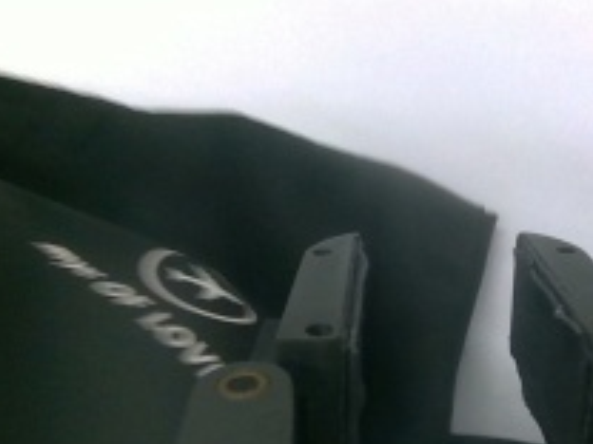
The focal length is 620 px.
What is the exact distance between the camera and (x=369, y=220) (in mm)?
122

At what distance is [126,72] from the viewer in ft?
0.641

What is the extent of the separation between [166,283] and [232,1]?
0.381 ft

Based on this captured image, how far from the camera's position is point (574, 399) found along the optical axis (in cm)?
6.8

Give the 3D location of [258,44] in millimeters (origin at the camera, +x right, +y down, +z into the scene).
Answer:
(-11, -53, 192)

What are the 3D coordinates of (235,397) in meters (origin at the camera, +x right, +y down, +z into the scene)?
(-0.006, 0.019, 0.067)

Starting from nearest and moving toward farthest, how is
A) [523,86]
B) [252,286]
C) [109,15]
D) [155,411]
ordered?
[155,411] → [252,286] → [523,86] → [109,15]

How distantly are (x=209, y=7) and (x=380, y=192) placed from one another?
0.114m

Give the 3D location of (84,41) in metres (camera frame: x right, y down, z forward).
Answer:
(-0.066, -0.057, 0.209)

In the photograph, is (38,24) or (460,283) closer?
(460,283)

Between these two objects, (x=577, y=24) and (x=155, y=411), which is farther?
(x=577, y=24)

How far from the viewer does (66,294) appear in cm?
12.7

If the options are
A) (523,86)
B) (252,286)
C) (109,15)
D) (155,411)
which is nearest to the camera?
(155,411)

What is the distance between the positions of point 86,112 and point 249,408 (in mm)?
128

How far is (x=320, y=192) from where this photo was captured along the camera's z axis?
0.428 feet

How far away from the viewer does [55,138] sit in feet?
0.559

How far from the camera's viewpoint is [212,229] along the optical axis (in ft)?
0.450

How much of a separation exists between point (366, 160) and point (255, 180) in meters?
0.025

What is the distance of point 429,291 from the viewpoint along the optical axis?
4.15 inches

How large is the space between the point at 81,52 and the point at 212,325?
0.126 metres

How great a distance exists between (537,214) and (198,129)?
82 mm

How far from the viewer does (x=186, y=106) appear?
18.1cm

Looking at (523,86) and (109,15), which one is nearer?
(523,86)
